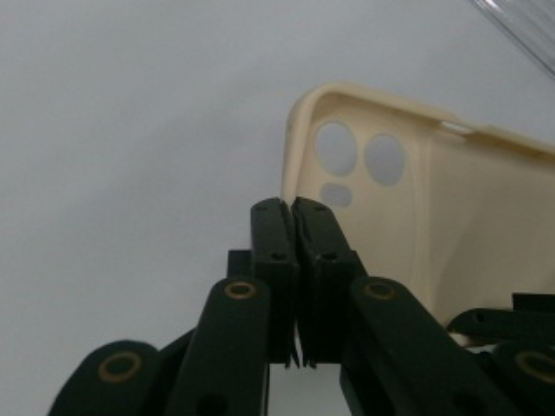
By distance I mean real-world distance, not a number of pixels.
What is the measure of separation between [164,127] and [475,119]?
174mm

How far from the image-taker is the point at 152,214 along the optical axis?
7.46 inches

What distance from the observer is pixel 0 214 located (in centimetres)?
18.2

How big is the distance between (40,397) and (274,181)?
0.152m

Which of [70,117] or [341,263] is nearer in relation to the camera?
[341,263]

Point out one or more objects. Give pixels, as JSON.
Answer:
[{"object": "case", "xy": [481, 216]}]

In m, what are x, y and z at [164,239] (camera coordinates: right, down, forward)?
(-0.058, 0.016, 0.187)

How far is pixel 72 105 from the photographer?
199 millimetres

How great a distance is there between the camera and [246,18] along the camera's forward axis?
222mm

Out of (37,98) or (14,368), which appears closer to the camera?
(14,368)

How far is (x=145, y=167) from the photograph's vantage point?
19.5 centimetres

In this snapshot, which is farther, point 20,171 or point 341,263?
point 20,171

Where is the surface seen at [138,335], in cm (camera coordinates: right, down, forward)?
(-6.7, 6.1, 17.6)

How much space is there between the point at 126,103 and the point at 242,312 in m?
0.174

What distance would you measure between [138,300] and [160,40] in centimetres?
14.6

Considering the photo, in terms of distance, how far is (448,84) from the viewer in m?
0.225

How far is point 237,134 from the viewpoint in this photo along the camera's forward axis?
204 millimetres

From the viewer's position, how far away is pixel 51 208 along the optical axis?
0.607 feet
